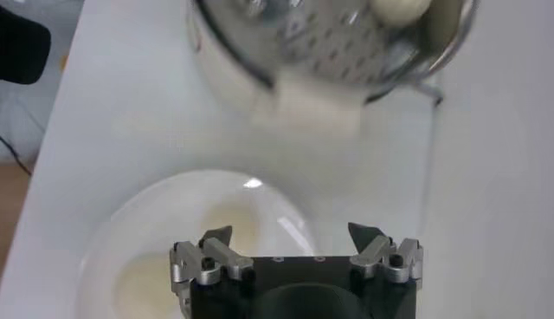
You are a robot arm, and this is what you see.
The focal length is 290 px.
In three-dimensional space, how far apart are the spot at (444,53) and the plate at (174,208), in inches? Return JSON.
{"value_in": 14.2}

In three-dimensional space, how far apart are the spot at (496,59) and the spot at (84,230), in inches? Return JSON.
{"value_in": 28.7}

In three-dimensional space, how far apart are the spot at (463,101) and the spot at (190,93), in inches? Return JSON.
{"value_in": 19.1}

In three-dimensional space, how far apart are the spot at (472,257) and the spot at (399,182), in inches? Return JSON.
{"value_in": 6.7}

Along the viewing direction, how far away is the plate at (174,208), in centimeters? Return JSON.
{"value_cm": 37.2}

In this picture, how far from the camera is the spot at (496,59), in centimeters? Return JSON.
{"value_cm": 53.2}

